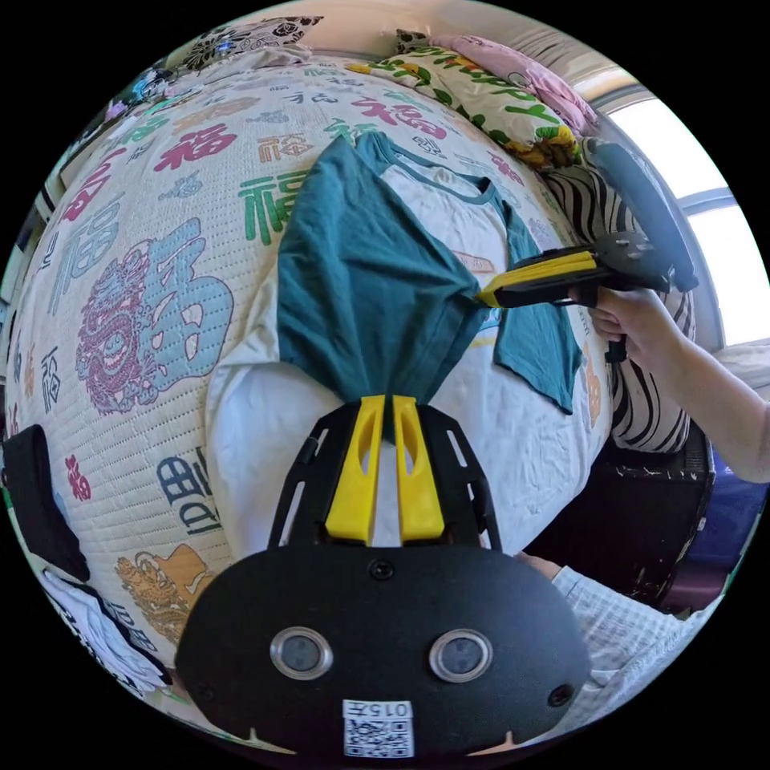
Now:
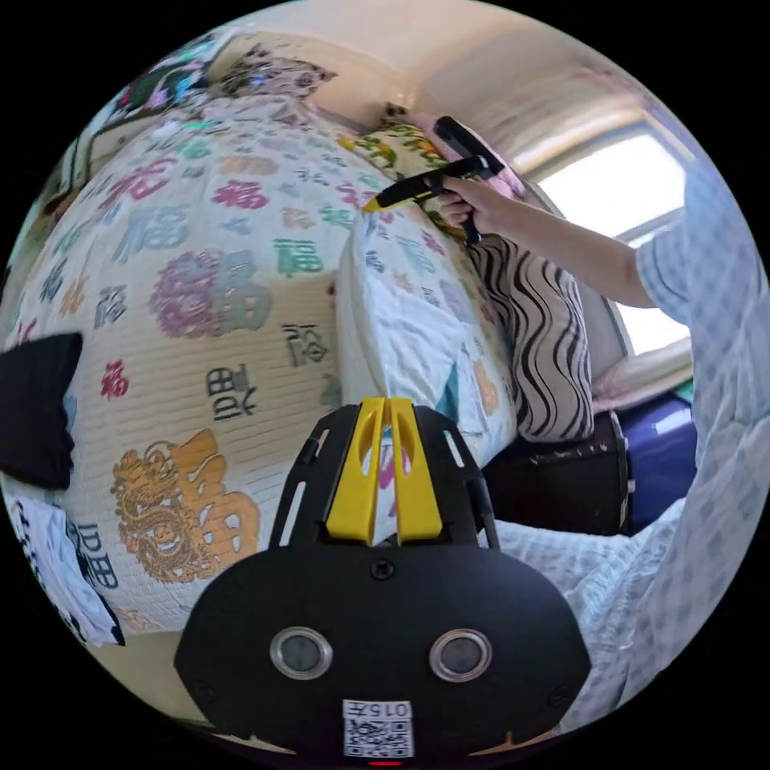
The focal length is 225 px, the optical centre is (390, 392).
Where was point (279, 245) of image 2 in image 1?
[249, 190]
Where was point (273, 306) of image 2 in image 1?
[232, 316]
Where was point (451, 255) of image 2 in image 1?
[532, 186]
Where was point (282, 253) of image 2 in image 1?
[254, 202]
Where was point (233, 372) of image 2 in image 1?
[189, 463]
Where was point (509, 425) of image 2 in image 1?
[605, 429]
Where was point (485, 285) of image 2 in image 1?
[575, 229]
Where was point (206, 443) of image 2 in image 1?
[189, 559]
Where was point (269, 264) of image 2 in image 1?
[228, 229]
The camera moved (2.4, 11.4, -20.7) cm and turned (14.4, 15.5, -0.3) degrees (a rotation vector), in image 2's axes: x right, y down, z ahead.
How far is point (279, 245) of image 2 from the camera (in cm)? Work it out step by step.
Match in image 1: (249, 190)
Lens distortion: too large to triangulate
Estimated depth ≈ 37.1 cm
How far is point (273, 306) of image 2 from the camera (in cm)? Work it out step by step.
Match in image 1: (232, 316)
Lens distortion: too large to triangulate
Estimated depth ≈ 33.7 cm
